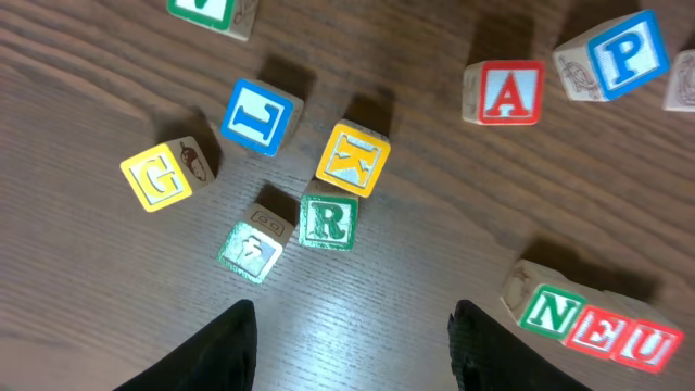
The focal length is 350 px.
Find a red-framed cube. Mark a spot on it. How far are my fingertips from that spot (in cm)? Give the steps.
Where the fingertips would meet: at (346, 320), depth ≈ 9.5 cm
Red-framed cube: at (503, 83), depth ≈ 16.5 cm
Forward = object depth - fingertip depth = 16.5 - 9.5 = 7.0 cm
Right of the fingertips ≈ 7.3 cm
Down from the fingertips ≈ -8.7 cm
Straight-line distance = sqrt(forward^2 + right^2 + down^2) = sqrt(7.0^2 + 7.3^2 + (-8.7)^2) = 13.3 cm
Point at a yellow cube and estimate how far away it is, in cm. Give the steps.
Position in the image: (358, 148)
Edge pixels: (327, 146), (382, 170)
Span in the image = sqrt((382 - 327)^2 + (170 - 146)^2) = 60 px
True span ≈ 3.0 cm
Depth = focal length * true span / span in the image = 350 * 3.0 / 60 = 17.5 cm
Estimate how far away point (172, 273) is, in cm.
23.5
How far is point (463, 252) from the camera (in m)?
0.222
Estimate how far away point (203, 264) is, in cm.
23.2
